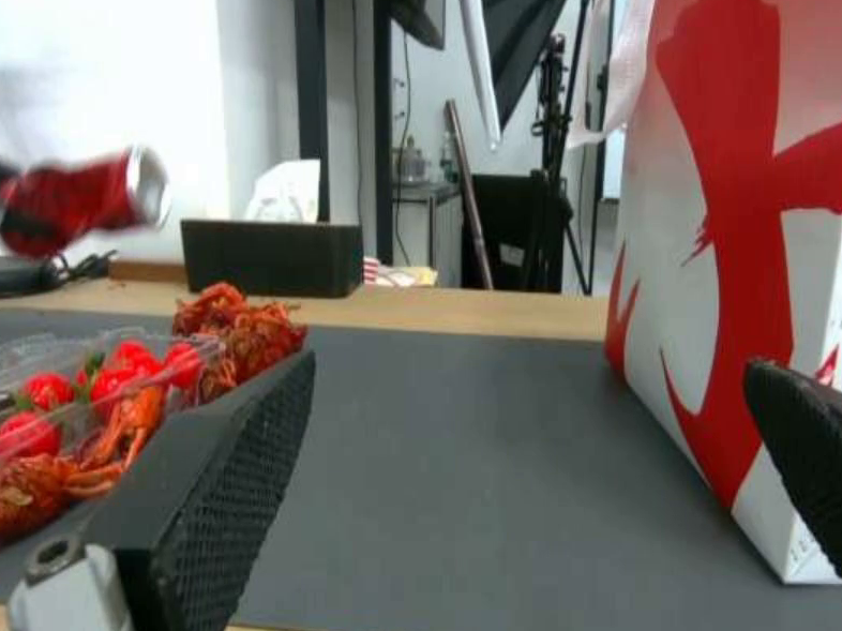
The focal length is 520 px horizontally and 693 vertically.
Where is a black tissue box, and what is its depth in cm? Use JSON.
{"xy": [268, 259], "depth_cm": 72.8}
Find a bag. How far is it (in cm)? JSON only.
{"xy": [808, 227], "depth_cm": 22.2}
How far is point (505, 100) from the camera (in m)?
1.30
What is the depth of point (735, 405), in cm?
27.2
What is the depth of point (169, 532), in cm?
7.1
